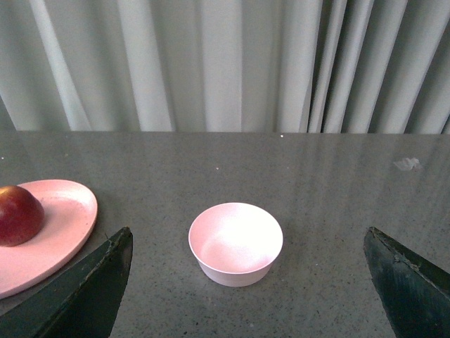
Say how far the tool tip is from the apple at column 17, row 215.
A. 27.1 cm B. 40.6 cm
B
From the wrist camera view, how far is the bowl at column 235, row 242 from the fingertips?
A. 31.8 cm B. 15.4 cm
A
